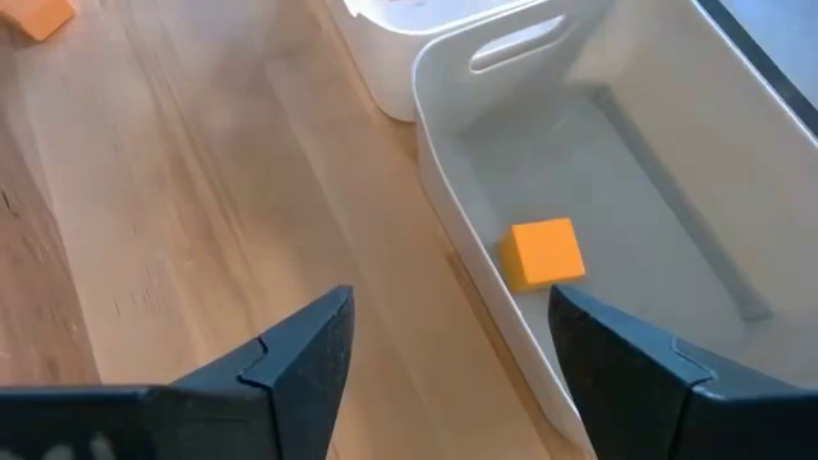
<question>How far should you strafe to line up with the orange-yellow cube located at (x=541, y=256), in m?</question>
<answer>0.049 m right</answer>
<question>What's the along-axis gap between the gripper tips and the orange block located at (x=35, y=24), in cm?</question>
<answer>approx. 18.2 cm</answer>
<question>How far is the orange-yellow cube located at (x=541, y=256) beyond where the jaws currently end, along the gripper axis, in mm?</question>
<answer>approx. 88 mm</answer>
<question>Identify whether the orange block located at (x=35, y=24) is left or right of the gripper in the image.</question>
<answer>left</answer>
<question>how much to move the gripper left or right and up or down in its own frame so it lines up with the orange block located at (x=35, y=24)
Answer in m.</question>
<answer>0.243 m left; 0.085 m up</answer>
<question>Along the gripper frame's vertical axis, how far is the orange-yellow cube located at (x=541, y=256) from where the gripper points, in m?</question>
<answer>0.026 m down</answer>
